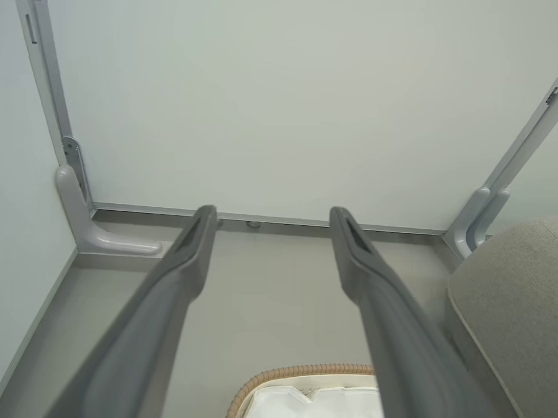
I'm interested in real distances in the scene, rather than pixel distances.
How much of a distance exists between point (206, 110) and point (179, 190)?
20.0 centimetres

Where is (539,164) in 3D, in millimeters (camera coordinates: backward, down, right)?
(-718, -113, 663)

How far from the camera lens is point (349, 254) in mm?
86

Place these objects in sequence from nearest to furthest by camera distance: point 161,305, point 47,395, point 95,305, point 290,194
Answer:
point 161,305 → point 47,395 → point 95,305 → point 290,194

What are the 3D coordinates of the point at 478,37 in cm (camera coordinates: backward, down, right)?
(-50.4, -31.4, 36.4)

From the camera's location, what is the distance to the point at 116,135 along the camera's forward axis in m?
0.526

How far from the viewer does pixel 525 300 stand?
0.440m

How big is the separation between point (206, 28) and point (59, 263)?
0.468 meters

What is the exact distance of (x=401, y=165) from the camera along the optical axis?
2.178ft

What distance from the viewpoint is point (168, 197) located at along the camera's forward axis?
63.5cm

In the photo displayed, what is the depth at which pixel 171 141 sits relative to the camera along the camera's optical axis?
0.551 metres

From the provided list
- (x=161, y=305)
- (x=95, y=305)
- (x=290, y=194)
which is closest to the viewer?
(x=161, y=305)

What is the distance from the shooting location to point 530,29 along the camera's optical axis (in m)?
0.505

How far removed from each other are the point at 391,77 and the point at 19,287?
27.28 inches

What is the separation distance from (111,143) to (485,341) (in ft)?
2.541

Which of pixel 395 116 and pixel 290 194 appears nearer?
pixel 395 116

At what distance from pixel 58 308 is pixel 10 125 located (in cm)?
36.2

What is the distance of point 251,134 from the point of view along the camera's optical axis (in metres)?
0.565

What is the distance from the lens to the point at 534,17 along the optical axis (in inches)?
19.38

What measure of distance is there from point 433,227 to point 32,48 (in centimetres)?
93.6

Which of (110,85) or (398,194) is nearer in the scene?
(110,85)

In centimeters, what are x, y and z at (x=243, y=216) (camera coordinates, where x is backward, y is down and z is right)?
(-70.1, 1.7, -8.8)
